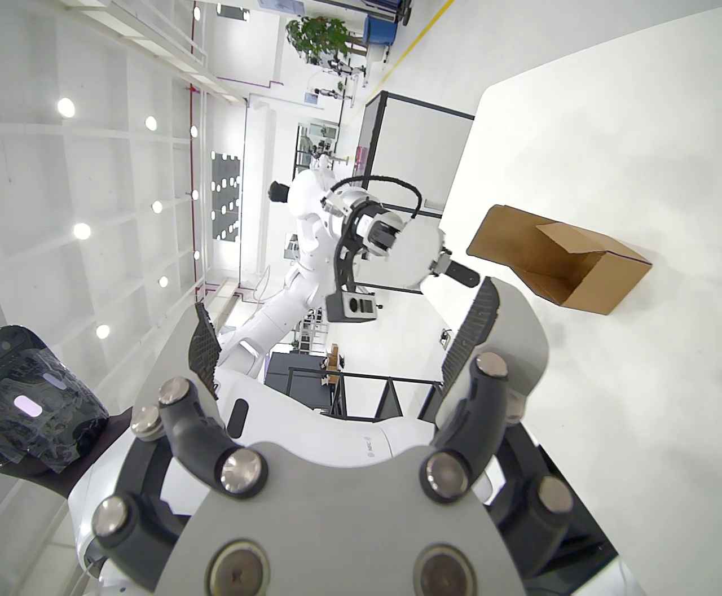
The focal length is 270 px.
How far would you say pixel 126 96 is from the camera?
13.580ft

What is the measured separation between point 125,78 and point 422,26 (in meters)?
4.613

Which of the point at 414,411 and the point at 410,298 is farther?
the point at 410,298

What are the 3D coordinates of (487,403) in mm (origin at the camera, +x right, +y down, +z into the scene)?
(35, 29, 66)

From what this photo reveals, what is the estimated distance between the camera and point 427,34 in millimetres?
2864

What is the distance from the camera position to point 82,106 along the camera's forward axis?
351.0cm

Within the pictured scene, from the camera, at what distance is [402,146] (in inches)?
38.07

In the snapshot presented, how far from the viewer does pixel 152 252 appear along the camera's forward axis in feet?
16.960

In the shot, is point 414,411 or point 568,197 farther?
point 414,411

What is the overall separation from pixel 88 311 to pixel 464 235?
5481 millimetres

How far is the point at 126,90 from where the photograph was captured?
4.113 meters

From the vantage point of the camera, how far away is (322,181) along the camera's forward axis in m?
0.376

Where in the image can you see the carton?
(564,266)

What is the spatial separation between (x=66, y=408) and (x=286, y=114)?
21.794 feet

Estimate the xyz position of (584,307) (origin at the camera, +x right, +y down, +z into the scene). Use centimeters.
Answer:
(29.6, 2.3, 32.2)

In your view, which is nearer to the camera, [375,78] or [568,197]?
[568,197]

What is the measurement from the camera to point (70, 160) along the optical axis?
11.536ft

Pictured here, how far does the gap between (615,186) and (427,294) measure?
55.1 cm
